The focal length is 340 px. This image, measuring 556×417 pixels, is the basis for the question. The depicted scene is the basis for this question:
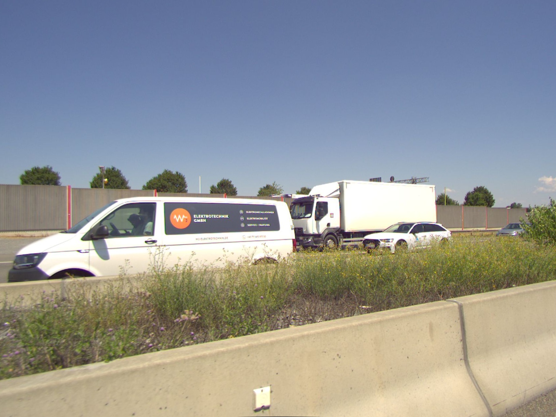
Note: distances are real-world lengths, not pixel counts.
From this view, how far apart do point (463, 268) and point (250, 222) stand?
4.13m

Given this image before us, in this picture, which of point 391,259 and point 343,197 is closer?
point 391,259

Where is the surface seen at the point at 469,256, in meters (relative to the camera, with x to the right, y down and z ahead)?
(2.30, 0.56, 4.09)

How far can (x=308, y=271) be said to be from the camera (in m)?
3.87

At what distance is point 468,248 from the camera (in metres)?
4.65

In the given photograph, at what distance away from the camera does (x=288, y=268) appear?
3541mm

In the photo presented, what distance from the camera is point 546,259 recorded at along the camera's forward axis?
4.45 metres

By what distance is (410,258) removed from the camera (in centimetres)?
496

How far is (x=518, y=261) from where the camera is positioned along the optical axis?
177 inches

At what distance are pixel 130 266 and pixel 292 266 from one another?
11.8 ft

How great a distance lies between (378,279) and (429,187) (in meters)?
19.0

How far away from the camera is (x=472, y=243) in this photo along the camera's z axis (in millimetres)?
4679

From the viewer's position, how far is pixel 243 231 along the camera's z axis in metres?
6.83

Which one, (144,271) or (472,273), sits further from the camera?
(144,271)

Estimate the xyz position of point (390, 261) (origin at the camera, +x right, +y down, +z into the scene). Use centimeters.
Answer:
(143, 64, 435)

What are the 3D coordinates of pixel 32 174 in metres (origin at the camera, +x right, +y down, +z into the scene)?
(-45.71, -5.98, 64.34)

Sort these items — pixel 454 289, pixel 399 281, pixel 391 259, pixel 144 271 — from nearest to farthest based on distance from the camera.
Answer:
pixel 454 289 → pixel 399 281 → pixel 391 259 → pixel 144 271

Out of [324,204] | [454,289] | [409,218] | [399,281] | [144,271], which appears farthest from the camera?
[409,218]

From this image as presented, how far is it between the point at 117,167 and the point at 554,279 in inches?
3120

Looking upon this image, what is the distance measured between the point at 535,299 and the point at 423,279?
105cm

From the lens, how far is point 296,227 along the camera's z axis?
7.48 meters

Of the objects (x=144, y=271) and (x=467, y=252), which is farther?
(x=144, y=271)

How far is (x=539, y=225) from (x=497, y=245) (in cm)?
556
